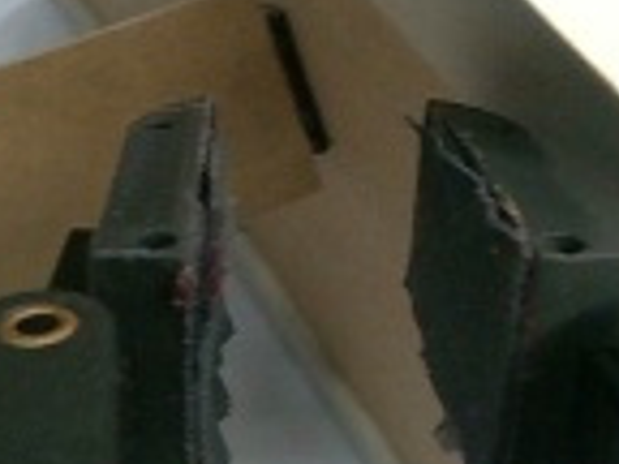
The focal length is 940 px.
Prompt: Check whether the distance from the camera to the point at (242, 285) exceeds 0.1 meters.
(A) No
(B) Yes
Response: B

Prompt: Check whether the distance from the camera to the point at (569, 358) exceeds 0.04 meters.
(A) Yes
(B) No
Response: A

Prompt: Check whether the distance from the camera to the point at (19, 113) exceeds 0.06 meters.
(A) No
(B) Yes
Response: B

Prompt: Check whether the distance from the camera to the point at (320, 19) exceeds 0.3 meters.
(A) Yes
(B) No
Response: B

